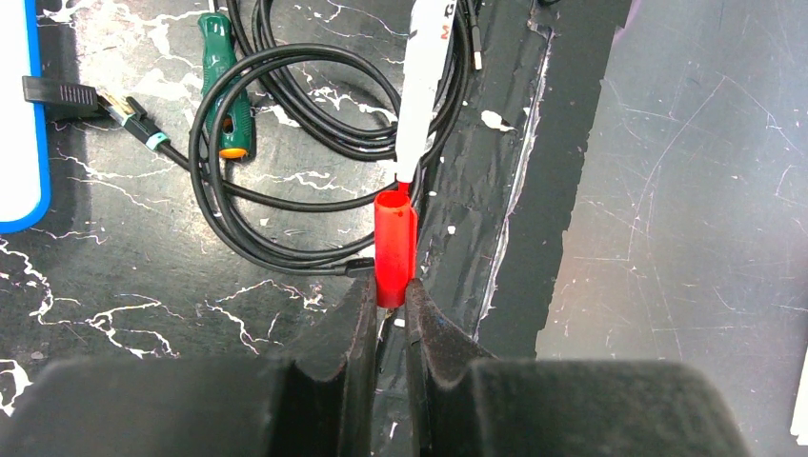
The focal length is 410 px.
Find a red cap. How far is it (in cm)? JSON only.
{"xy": [396, 218], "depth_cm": 12.5}
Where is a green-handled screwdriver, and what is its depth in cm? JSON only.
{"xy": [214, 23], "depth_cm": 24.6}
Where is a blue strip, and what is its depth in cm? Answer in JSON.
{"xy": [21, 224], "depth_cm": 21.0}
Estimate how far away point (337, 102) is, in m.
0.284
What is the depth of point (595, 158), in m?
0.335
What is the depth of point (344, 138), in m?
0.278
